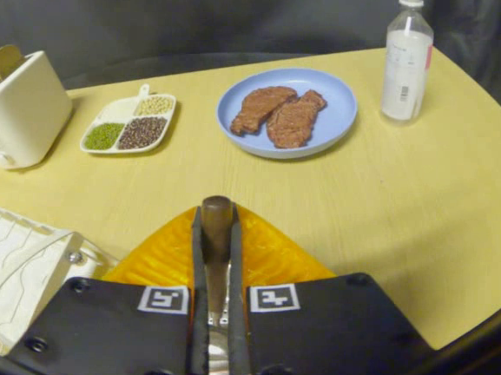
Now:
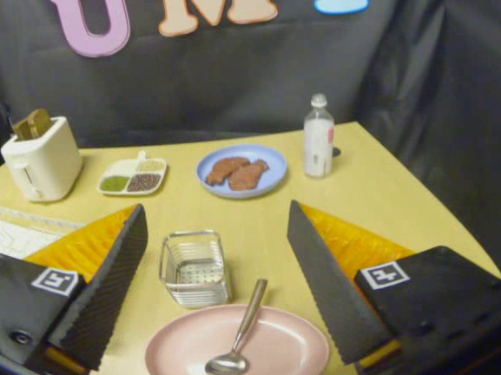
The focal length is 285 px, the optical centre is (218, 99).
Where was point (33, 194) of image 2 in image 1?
[3, 161]
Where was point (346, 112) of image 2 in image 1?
hidden
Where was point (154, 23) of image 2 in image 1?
out of view
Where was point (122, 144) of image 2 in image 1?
[123, 78]
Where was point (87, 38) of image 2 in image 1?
out of view
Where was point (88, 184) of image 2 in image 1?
[71, 140]
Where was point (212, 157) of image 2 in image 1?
[240, 89]
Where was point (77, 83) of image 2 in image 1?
[66, 10]
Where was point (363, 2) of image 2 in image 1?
out of view
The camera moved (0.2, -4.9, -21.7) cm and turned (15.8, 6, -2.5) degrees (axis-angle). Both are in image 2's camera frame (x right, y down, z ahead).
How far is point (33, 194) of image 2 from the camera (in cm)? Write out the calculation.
Same point in image 1: (3, 161)
Lens distortion: too large to triangulate
Depth by eye ≈ 52.6 cm
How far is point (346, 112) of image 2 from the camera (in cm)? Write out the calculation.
Same point in image 1: hidden, so can't triangulate
Depth by eye ≈ 83.1 cm
